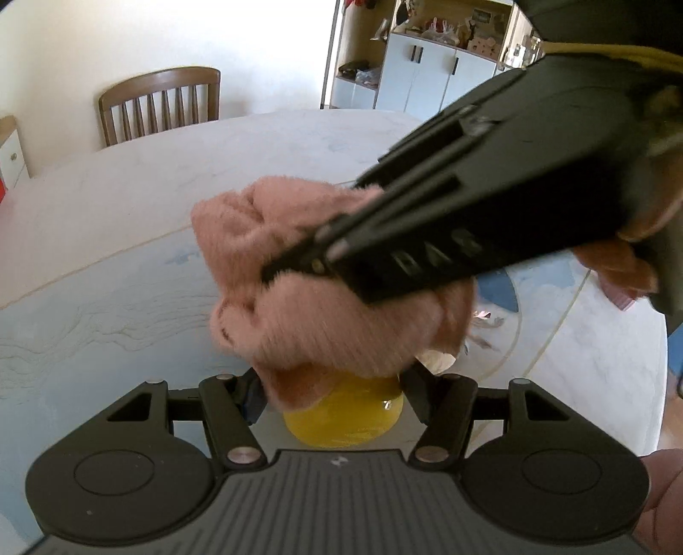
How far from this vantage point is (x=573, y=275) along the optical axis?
339 mm

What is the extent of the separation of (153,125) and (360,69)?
7.390 feet

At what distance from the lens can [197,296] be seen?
23.5cm

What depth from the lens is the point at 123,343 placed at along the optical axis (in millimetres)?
193

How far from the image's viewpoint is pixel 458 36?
5.872ft

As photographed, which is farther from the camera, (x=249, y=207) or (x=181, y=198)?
(x=181, y=198)

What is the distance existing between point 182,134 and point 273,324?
0.49 metres

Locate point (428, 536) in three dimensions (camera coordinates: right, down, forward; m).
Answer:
(0.014, 0.039, 0.038)

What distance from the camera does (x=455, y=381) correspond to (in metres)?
0.10

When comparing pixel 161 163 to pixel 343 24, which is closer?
pixel 161 163

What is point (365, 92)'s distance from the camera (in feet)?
8.07

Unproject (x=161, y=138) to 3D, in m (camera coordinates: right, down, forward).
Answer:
(-0.292, -0.245, 0.434)

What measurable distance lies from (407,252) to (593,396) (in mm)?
290

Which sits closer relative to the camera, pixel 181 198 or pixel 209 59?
pixel 181 198

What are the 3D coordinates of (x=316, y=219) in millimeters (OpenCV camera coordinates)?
(-8, -27, 127)

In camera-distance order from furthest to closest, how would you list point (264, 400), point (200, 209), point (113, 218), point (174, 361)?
point (113, 218) → point (174, 361) → point (200, 209) → point (264, 400)

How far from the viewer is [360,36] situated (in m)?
2.25

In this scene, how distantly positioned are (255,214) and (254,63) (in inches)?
49.28

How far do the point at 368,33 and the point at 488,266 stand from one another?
309.2 centimetres

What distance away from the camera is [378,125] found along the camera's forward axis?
58.2 centimetres

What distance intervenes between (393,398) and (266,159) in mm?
379

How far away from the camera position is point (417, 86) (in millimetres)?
2054

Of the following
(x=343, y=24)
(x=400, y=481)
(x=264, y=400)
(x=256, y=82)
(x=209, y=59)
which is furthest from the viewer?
(x=343, y=24)
